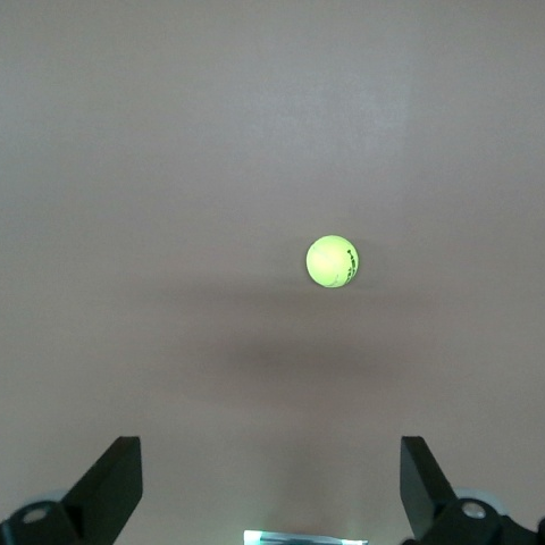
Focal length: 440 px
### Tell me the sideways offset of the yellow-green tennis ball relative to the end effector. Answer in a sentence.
My estimate is 5.1 centimeters right.

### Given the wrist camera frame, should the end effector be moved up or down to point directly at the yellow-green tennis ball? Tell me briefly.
In the picture, up.

